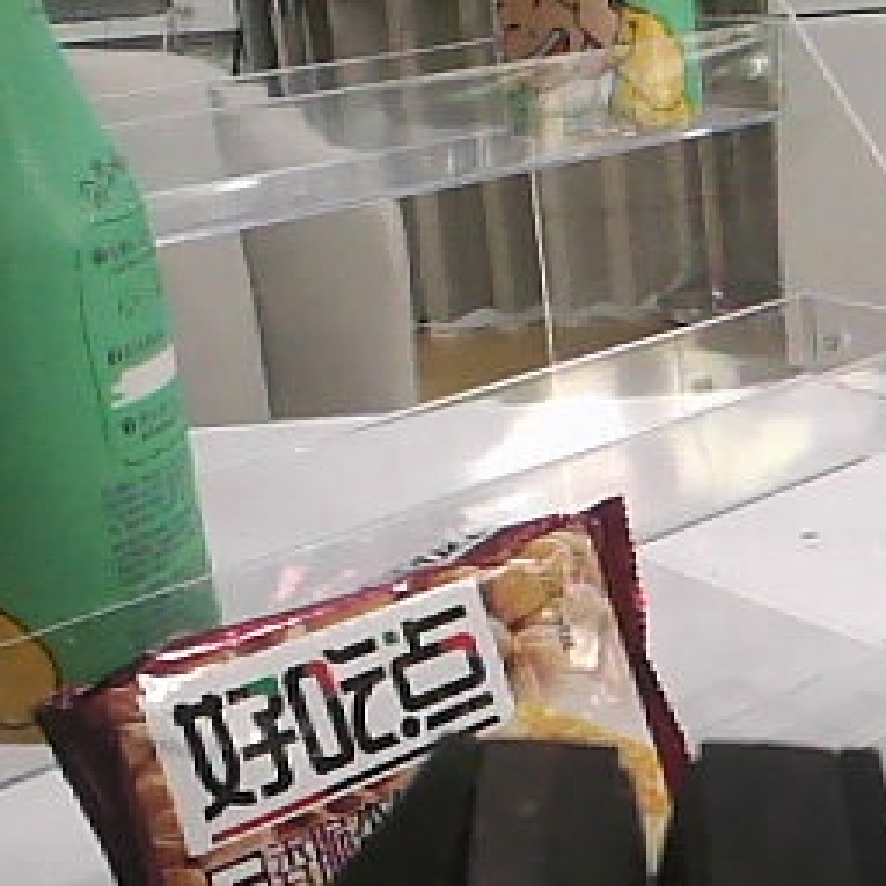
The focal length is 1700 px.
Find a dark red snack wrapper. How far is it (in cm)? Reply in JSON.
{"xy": [234, 762], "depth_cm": 34.2}
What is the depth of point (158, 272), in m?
0.372
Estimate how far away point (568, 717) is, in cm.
38.5
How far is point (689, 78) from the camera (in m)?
0.529
